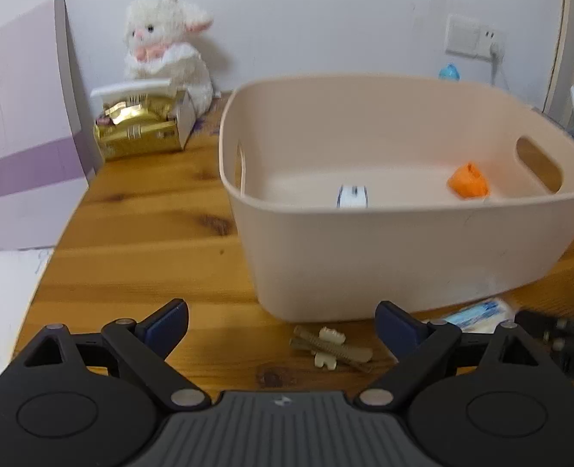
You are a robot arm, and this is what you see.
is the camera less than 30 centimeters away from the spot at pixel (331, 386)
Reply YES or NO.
YES

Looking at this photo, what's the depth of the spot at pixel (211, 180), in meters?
That's 0.368 meters.

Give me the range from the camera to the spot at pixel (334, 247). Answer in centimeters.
It's about 15.3 centimeters away.

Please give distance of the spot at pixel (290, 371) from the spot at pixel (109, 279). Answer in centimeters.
Looks like 18.4 centimeters.

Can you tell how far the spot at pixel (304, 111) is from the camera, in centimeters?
Looks like 30.1 centimeters.

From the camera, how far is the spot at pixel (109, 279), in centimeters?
26.3 centimeters or so.

